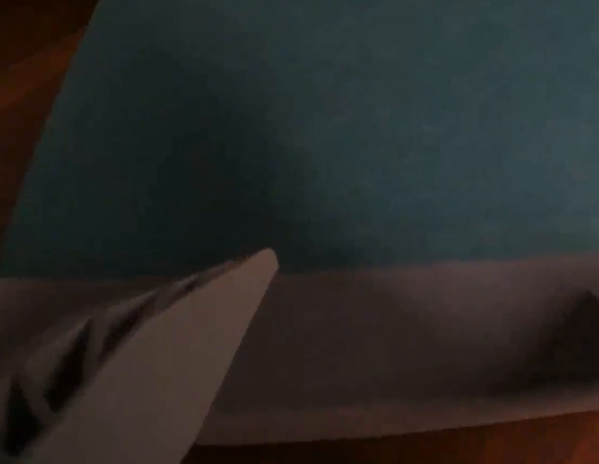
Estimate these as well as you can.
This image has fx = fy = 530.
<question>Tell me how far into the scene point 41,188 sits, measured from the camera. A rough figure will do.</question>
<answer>136 millimetres.</answer>
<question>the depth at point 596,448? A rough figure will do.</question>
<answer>123 millimetres.</answer>
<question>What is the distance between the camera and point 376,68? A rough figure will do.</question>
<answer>143 millimetres.</answer>
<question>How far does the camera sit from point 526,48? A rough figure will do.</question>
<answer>141 millimetres.</answer>
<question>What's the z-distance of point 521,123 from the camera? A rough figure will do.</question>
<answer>129 millimetres.</answer>
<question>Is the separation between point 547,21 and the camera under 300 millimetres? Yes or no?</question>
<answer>Yes.</answer>
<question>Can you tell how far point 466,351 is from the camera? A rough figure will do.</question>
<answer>106 millimetres.</answer>
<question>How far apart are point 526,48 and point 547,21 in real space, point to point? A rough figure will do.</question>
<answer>16 millimetres.</answer>
